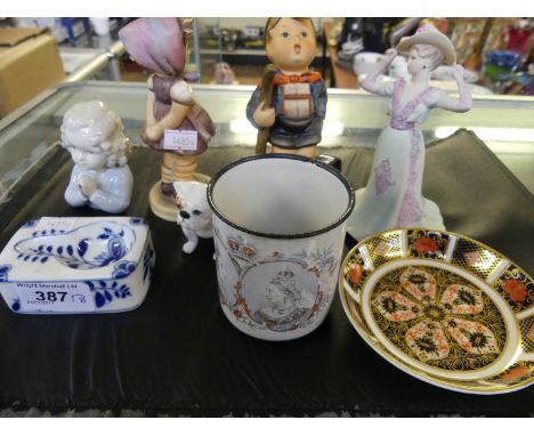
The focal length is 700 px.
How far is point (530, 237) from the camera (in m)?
0.522
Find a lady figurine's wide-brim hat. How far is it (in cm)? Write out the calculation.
Location: (430, 40)
Endpoints: (401, 39), (455, 50)
Apparent span = √((455 - 401)² + (50 - 39)²) = 55 px
Real span ≈ 3.5 cm
Depth = focal length × real span / apparent span = 700 × 3.5 / 55 = 44.5 cm
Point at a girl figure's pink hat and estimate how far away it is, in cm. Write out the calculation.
Location: (156, 43)
Endpoints: (124, 26), (185, 61)
Apparent span = √((185 - 124)² + (61 - 26)²) = 70 px
Real span ≈ 4.6 cm
Depth = focal length × real span / apparent span = 700 × 4.6 / 70 = 46.0 cm
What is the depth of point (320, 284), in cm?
40.9
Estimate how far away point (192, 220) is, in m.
0.480
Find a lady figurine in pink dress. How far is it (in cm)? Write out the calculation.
Location: (406, 139)
Endpoints: (381, 231), (434, 27)
Apparent span = √((434 - 381)² + (231 - 27)²) = 211 px
Real span ≈ 14.6 cm
Depth = focal length × real span / apparent span = 700 × 14.6 / 211 = 48.4 cm
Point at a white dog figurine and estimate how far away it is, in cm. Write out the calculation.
Location: (193, 212)
Endpoints: (189, 182), (194, 250)
Apparent span = √((194 - 189)² + (250 - 182)²) = 68 px
Real span ≈ 4.7 cm
Depth = focal length × real span / apparent span = 700 × 4.7 / 68 = 48.4 cm
